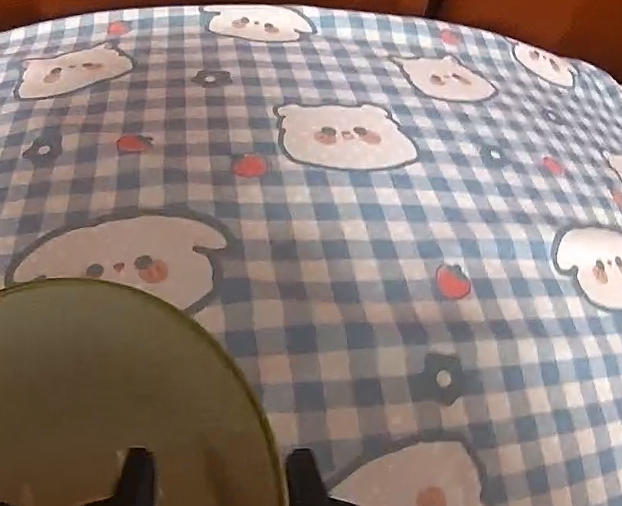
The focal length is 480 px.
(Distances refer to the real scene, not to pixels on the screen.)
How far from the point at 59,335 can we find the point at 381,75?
14.72 inches

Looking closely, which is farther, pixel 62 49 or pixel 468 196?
pixel 62 49

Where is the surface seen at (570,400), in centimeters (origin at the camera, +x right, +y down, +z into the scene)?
(15.6, 7.6, 24.4)

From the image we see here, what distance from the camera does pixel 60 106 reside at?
0.321 m

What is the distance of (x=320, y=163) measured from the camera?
1.045 feet

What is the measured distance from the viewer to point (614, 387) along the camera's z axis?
10.11 inches

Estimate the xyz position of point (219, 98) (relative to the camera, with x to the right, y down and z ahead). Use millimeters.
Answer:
(-64, -119, 348)

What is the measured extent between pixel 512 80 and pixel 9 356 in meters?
0.523

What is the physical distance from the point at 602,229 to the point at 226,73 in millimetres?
329

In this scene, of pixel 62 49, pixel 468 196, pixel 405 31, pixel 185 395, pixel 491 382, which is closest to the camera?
pixel 185 395

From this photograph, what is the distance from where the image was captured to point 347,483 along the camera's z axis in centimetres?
19.4

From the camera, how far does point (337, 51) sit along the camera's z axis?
1.403ft

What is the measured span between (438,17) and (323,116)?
0.903 feet

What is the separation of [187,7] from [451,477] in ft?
1.493

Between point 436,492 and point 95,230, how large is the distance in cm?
22.6

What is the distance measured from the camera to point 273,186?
29.7cm

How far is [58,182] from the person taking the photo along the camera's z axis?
0.893ft

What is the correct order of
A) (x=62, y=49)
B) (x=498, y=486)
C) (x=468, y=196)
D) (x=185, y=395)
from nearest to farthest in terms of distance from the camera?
(x=185, y=395) < (x=498, y=486) < (x=468, y=196) < (x=62, y=49)

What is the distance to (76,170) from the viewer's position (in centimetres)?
28.1

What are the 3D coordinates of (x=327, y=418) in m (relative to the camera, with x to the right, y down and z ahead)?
(0.009, 0.075, 0.211)

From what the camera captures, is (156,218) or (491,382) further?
(156,218)

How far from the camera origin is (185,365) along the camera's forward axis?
4.19 inches

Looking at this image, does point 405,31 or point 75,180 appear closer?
point 75,180
